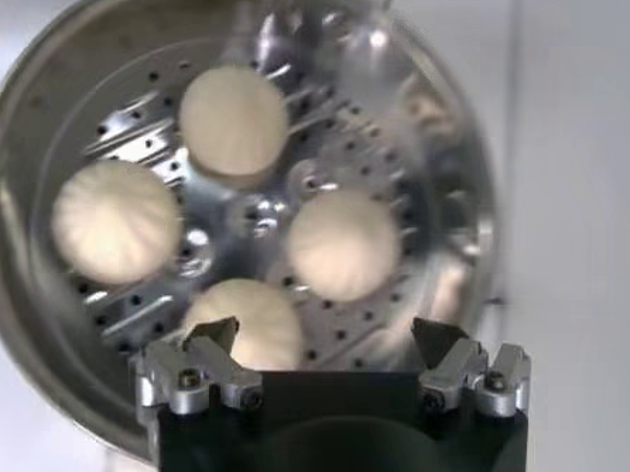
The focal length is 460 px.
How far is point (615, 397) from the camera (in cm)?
50.8
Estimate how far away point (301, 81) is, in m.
0.36
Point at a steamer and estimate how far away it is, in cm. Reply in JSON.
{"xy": [17, 168], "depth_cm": 26.6}
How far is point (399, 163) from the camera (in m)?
0.36
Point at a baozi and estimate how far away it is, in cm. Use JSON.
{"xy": [342, 242], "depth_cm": 29.1}
